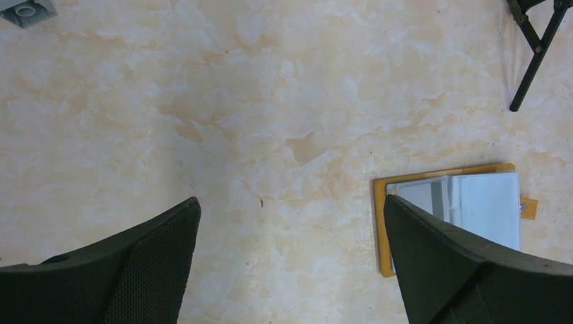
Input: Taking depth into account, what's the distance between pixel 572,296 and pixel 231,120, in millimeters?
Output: 273
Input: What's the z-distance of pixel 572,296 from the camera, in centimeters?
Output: 4.9
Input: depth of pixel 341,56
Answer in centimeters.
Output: 30.4
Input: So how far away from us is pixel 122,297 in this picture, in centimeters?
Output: 8.2
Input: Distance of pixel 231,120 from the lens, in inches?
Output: 11.6
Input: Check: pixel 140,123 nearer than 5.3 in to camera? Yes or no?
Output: No.
